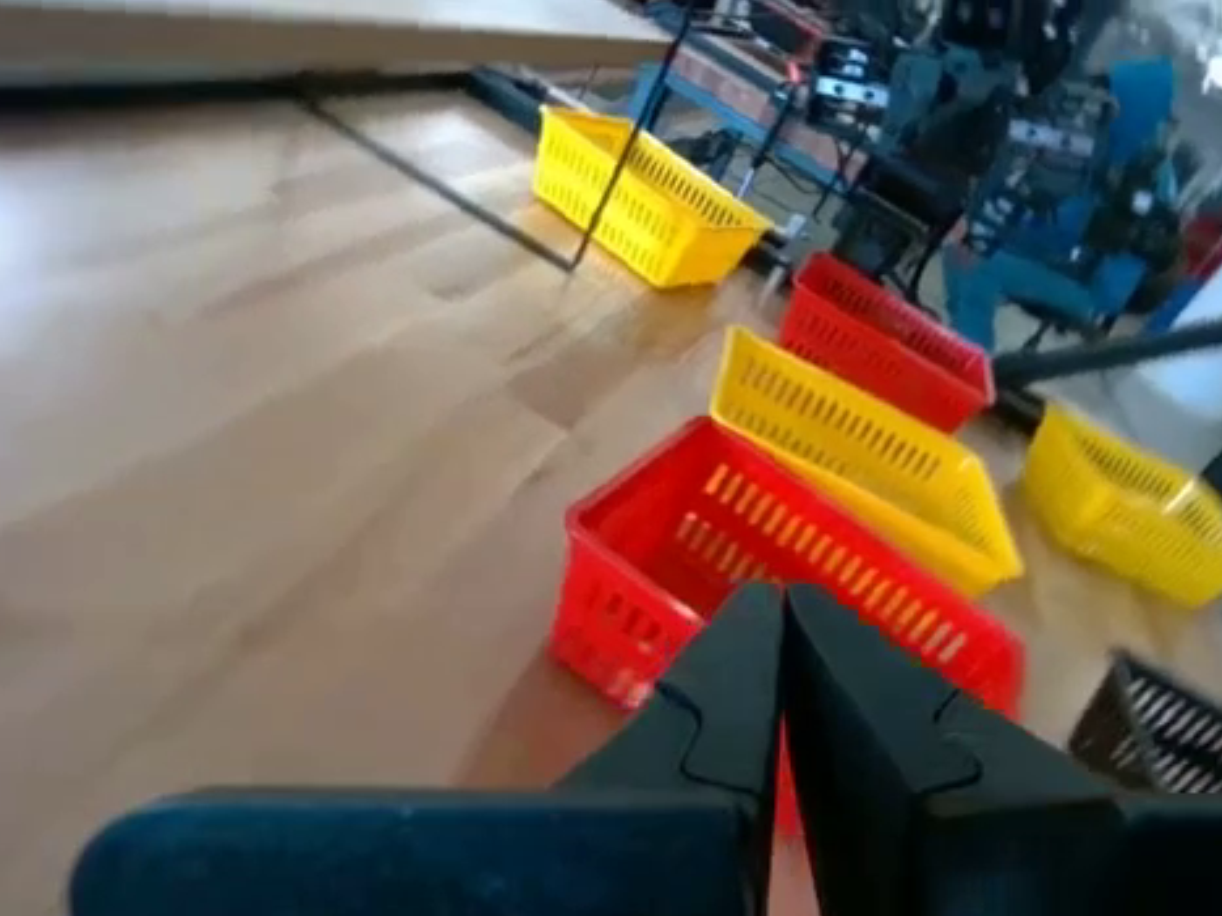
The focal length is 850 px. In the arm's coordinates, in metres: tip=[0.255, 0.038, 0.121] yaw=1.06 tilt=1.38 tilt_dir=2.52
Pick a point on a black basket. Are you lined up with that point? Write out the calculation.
Black basket: at (1215, 757)
Going straight down, the gripper lands: below the image
Error right in the image: about 0.300 m
Error up in the image: about 0.168 m
Image right, in the arm's axes = (cos(yaw), sin(yaw)) = (cos(1.06), sin(1.06)) = (0.489, 0.872)
Image up, in the arm's axes = (-sin(yaw), cos(yaw)) = (-0.872, 0.489)
Move = error right * image right + error up * image up = 0.300 * (0.489, 0.872) + 0.168 * (-0.872, 0.489) = (0.000, 0.344) m
New position = tip + move = (0.255, 0.038) + (0.000, 0.344) = (0.255, 0.382) m
Length of the move = sqrt(0.000^2 + 0.344^2) = 0.344 m
Lined up (within 0.02 m)? 0.344 >= 0.02, so no
